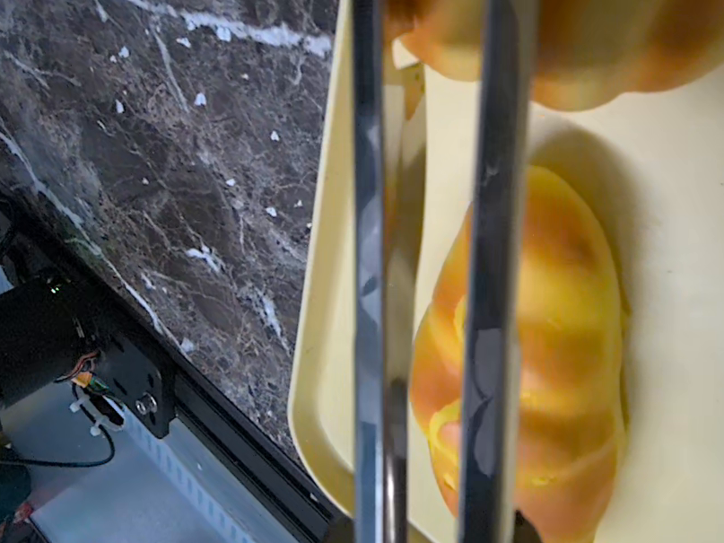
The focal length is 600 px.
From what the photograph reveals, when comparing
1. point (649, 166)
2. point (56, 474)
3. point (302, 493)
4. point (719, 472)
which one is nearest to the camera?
point (649, 166)

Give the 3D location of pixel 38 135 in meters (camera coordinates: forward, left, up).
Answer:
(0.384, 0.195, 0.080)

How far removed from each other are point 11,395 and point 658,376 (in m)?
0.374

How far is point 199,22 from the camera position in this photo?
0.787 ft

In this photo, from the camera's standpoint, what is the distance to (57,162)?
1.249 feet

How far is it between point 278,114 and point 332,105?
54 millimetres

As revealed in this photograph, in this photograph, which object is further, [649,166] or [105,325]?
[105,325]

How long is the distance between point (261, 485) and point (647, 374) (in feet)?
0.882

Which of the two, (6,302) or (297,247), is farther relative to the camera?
(6,302)

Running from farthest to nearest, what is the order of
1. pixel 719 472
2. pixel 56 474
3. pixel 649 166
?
pixel 56 474
pixel 719 472
pixel 649 166

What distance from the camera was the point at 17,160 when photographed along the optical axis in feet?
1.381

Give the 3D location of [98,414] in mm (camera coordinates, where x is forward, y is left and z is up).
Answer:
(506, 200, -98)

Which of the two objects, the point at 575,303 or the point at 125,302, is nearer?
the point at 575,303

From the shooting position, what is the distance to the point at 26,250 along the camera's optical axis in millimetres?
449

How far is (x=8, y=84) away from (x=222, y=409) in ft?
0.747

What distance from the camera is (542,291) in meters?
0.141

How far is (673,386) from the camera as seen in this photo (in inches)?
6.25

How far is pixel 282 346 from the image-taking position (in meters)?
0.300

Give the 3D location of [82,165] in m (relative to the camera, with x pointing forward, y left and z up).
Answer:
(0.362, 0.159, 0.059)

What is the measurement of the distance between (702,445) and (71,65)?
1.068ft

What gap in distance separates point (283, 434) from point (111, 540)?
38.1 cm

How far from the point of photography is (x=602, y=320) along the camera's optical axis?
145mm

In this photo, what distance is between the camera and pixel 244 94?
24.0 centimetres
